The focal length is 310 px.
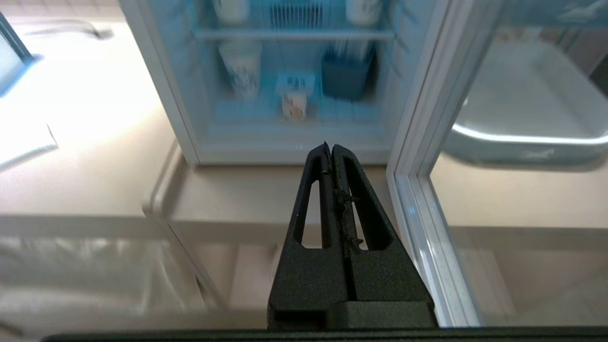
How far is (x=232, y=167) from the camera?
0.54 metres

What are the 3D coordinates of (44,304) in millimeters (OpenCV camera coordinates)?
(-741, 381, 874)

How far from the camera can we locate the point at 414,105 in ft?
1.24

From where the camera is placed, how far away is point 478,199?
50.7cm

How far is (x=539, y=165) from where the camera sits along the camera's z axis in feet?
1.81

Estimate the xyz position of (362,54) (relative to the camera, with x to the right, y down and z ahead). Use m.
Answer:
(0.095, -0.194, 0.512)

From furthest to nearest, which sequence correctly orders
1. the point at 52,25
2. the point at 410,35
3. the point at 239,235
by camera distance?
the point at 52,25
the point at 239,235
the point at 410,35

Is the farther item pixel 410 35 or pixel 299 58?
pixel 299 58

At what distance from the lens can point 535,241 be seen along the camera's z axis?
0.50m

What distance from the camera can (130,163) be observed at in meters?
0.55

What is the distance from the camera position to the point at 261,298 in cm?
87.6

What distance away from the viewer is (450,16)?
0.28 meters

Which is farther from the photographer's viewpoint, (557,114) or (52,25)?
(52,25)

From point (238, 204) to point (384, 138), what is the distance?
0.26 meters

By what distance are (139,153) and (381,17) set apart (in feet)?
1.56

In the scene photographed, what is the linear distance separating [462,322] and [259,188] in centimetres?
33.6

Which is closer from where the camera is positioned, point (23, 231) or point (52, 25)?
point (23, 231)

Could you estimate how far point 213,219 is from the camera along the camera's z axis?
18.96 inches

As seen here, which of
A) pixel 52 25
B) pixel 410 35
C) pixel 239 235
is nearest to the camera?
pixel 410 35

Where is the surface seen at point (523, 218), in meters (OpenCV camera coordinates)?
(0.347, 0.075, 0.485)

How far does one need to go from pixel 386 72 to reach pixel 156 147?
1.412 feet

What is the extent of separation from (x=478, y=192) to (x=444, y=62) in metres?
0.30

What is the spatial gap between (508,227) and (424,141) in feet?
0.75
